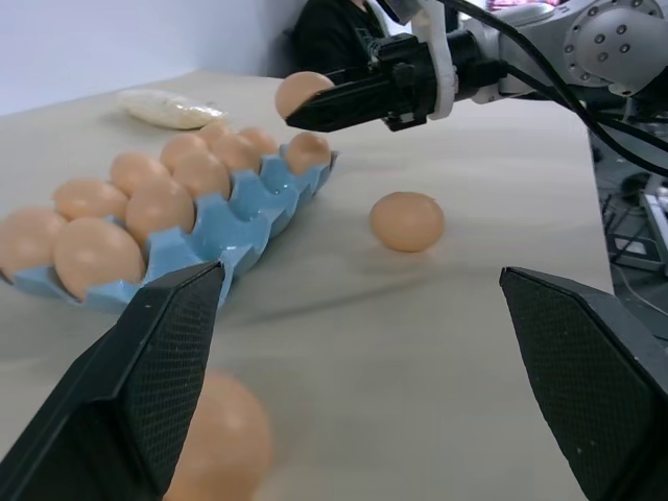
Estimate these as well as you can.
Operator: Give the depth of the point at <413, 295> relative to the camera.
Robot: Approximately 22.9 cm.
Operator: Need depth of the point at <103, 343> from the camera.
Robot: Roughly 6.4 cm.
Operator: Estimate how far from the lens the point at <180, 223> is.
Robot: I'd estimate 23.9 cm.
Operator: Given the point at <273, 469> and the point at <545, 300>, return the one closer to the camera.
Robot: The point at <545, 300> is closest.
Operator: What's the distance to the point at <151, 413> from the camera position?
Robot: I'd say 6.4 cm.
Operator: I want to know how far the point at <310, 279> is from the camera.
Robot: Roughly 24.3 cm.
